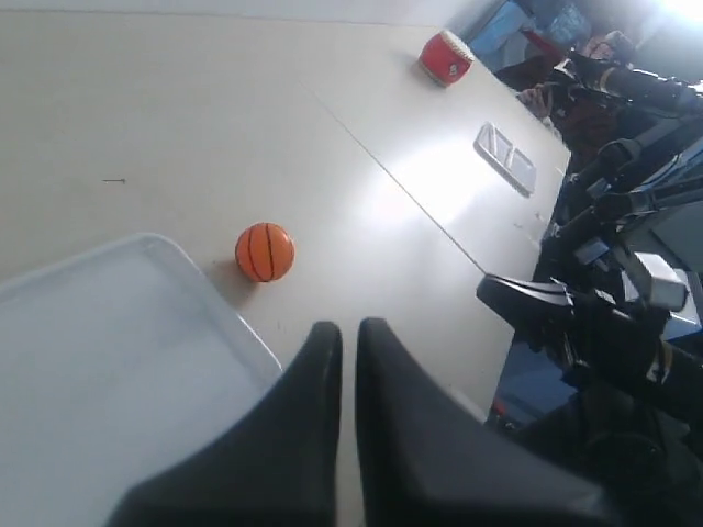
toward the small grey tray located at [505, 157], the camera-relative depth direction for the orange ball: farther
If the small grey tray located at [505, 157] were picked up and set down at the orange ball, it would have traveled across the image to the left.
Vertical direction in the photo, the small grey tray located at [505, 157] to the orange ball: down.
